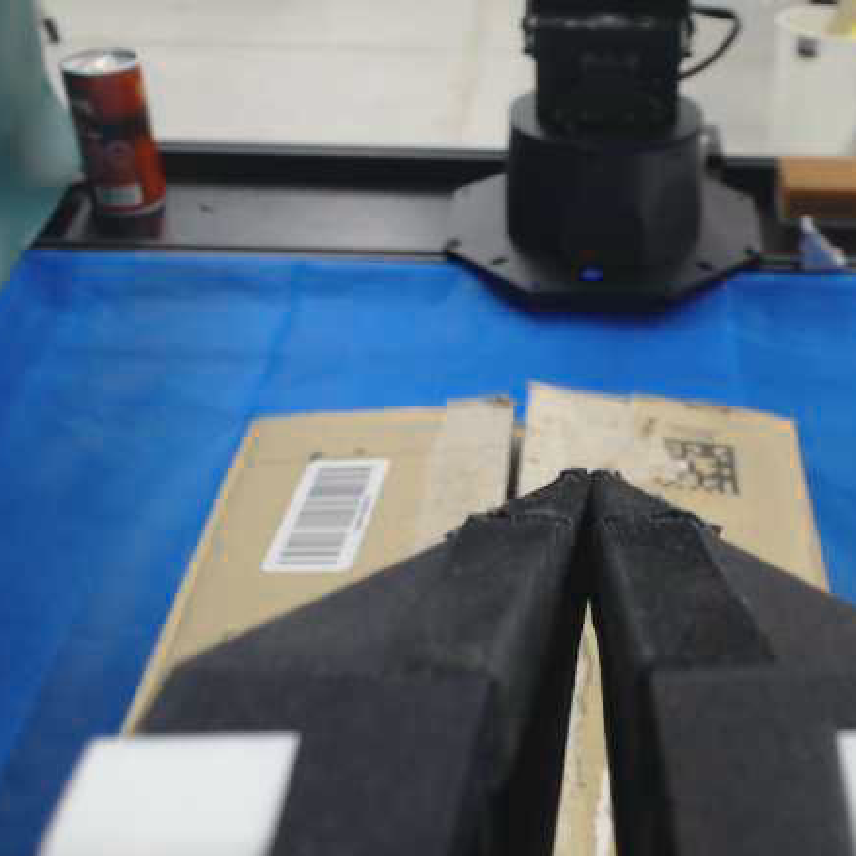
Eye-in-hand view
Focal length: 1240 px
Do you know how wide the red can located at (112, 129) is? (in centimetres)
4.9 centimetres or so.

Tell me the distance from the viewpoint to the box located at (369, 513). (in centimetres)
Maybe 40.7 centimetres.

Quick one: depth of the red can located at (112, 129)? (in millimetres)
Around 893 millimetres.

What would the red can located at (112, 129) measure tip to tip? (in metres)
Around 0.120 metres long.

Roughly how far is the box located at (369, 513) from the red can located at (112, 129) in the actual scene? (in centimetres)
Roughly 61.2 centimetres.

